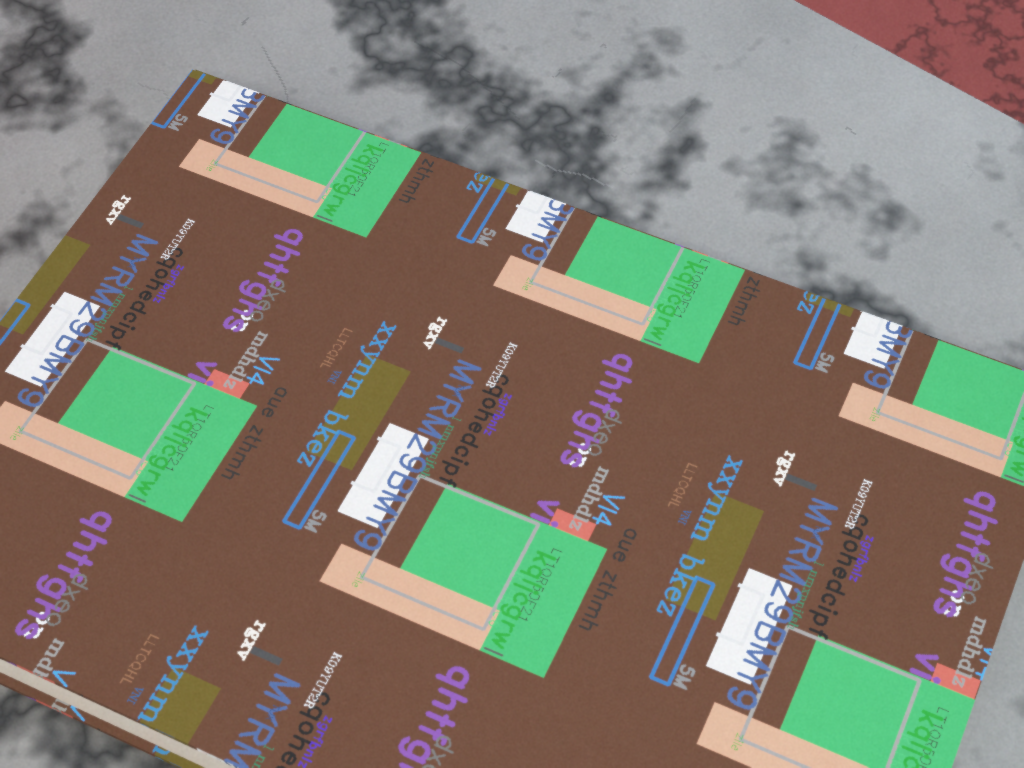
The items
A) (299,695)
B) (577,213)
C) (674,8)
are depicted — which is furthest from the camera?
(674,8)

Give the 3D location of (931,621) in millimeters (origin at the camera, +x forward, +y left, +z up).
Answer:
(273, -64, -36)

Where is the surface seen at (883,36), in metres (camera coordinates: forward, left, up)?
(1.466, -0.306, 0.286)

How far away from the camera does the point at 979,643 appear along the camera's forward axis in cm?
27.1

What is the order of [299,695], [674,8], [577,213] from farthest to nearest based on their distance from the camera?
[674,8] > [577,213] > [299,695]

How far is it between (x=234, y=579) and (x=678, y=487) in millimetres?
72

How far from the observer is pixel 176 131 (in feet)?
1.071

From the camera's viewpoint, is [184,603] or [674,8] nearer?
[184,603]

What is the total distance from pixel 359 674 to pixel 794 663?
0.215 ft

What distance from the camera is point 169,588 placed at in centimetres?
27.5

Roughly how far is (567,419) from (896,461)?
0.054 metres

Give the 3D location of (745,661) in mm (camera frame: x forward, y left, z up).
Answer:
(269, -35, -42)

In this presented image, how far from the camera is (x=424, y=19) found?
362 mm

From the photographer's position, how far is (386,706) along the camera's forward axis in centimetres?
26.5

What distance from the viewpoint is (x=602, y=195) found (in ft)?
1.105

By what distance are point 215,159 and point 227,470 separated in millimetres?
66

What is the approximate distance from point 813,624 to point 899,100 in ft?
0.409

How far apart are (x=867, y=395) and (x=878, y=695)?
0.054 metres

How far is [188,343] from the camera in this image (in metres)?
0.301

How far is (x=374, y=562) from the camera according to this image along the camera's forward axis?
278 mm

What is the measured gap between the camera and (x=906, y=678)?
26.7cm

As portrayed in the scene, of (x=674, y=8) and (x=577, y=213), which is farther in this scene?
(x=674, y=8)
